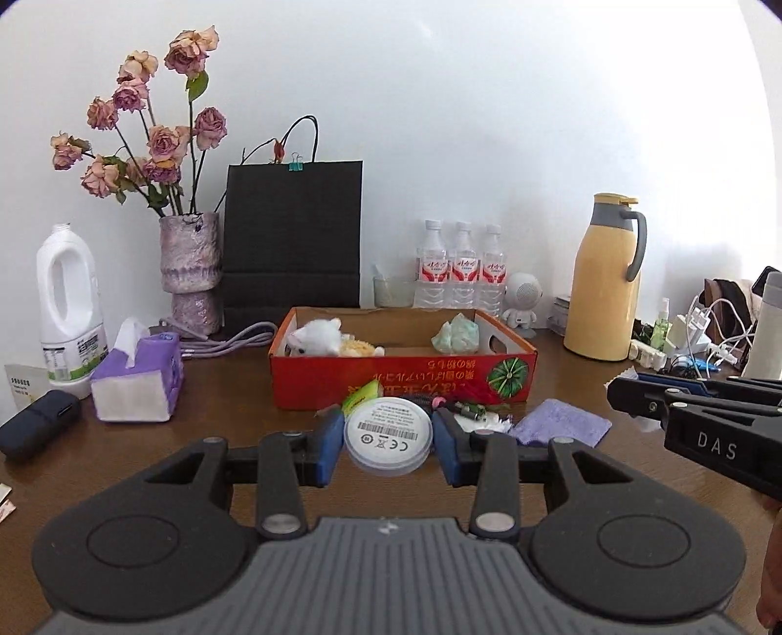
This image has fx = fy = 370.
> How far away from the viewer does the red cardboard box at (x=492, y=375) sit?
42.6 cm
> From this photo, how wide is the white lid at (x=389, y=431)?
3.2 cm
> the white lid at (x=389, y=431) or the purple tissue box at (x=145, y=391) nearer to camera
the white lid
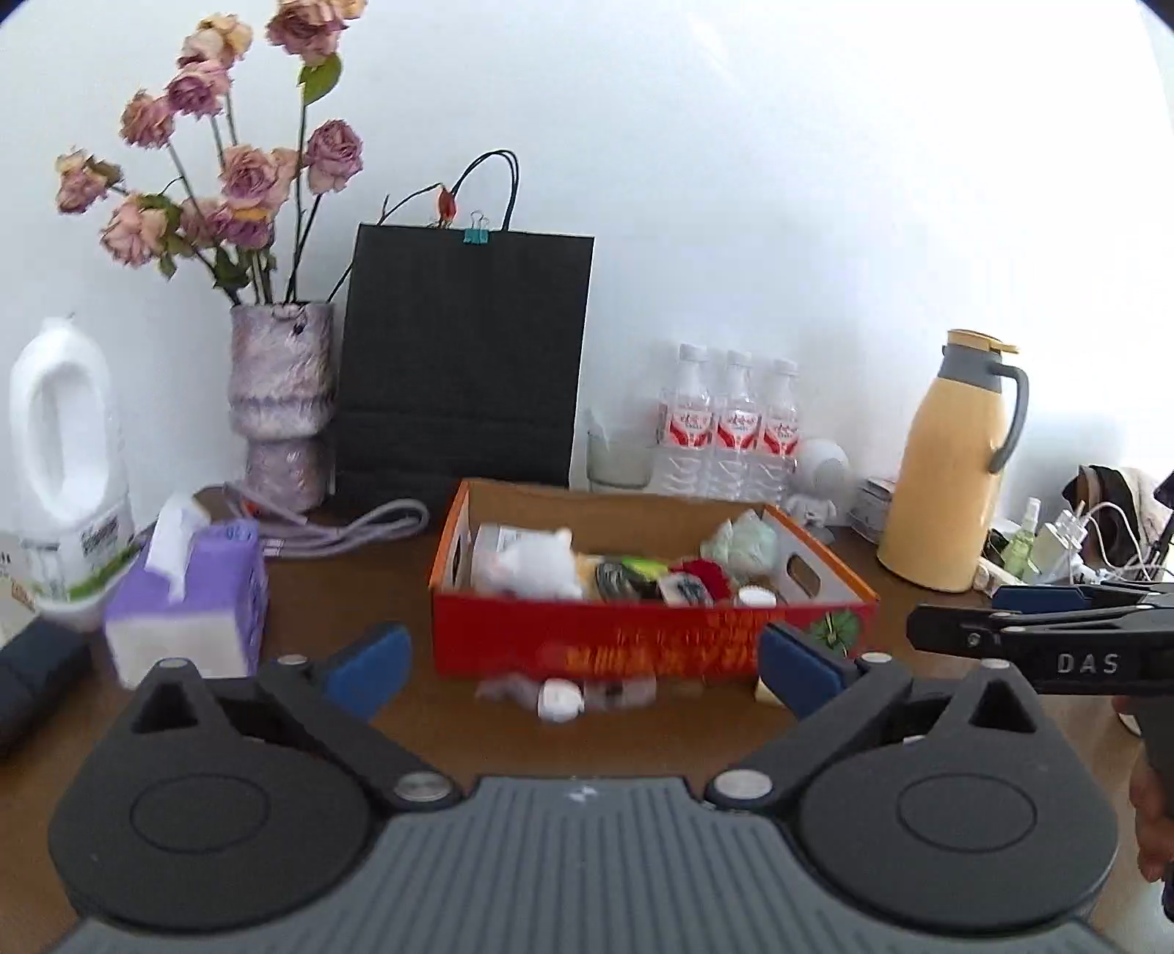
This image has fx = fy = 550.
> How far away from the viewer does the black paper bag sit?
52.7 cm
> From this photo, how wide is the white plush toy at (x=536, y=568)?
5.7 cm
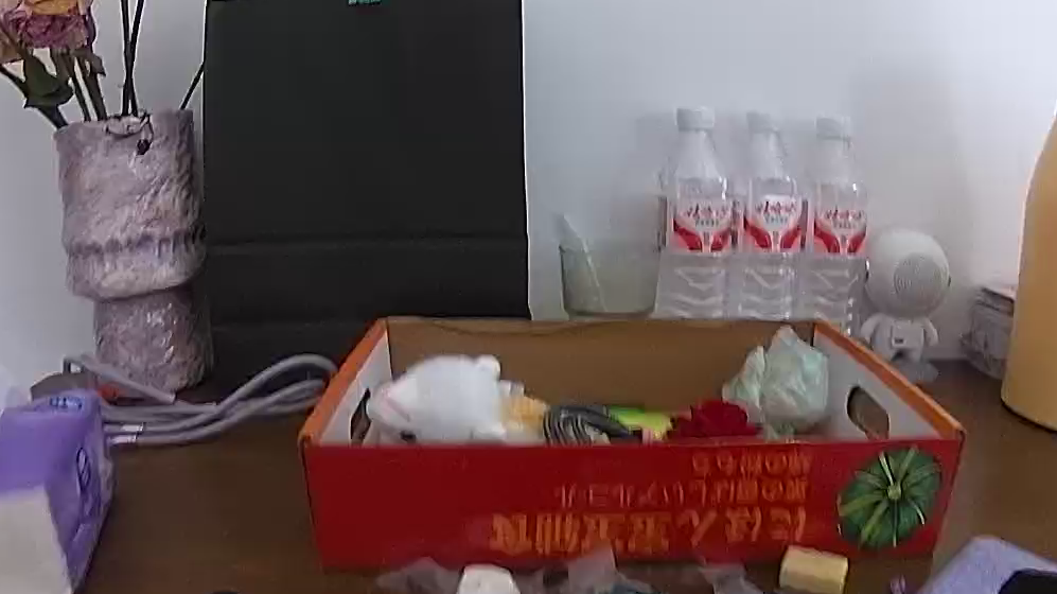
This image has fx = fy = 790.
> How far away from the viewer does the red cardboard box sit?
35.6 cm
